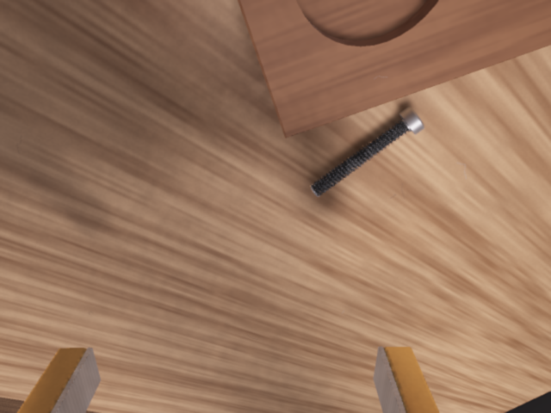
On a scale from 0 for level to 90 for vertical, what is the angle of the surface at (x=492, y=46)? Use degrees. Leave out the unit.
0
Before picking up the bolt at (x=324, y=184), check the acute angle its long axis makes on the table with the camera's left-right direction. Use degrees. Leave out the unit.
40
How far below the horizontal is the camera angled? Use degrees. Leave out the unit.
49
